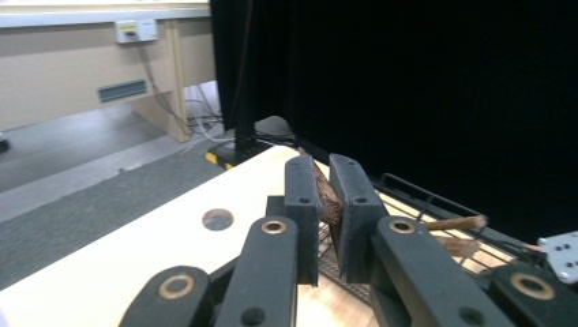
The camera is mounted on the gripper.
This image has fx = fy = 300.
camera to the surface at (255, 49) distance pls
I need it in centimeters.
137.0
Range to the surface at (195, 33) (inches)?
58.5
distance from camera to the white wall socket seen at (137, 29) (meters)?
1.252
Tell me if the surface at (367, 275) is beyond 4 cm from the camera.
yes
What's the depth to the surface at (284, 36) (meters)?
1.440
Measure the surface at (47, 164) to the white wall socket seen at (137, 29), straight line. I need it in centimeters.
81.8
